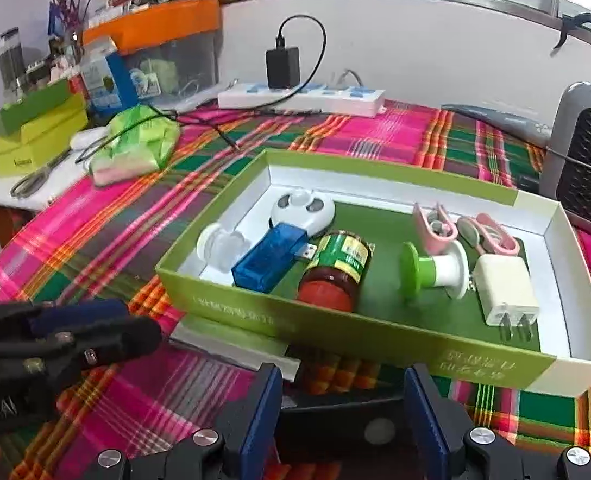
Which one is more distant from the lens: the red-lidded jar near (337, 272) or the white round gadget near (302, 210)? white round gadget
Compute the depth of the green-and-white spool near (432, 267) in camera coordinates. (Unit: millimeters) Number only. 165
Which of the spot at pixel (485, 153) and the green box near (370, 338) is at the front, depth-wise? green box near (370, 338)
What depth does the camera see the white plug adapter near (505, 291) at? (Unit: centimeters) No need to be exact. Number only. 15
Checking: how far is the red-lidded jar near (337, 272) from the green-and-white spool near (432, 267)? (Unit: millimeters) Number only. 52
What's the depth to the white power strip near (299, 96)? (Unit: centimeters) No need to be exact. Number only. 45
